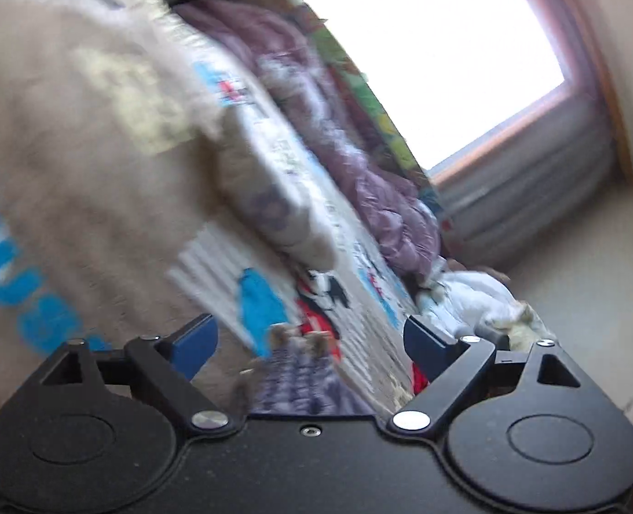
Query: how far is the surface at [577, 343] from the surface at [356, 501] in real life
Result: about 196.9 centimeters
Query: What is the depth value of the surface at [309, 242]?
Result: about 41.9 centimeters
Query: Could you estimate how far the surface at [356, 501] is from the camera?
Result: about 4.3 centimeters
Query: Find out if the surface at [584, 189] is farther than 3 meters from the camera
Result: no
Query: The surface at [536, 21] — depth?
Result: about 146.1 centimeters
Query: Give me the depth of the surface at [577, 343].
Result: about 137.8 centimeters
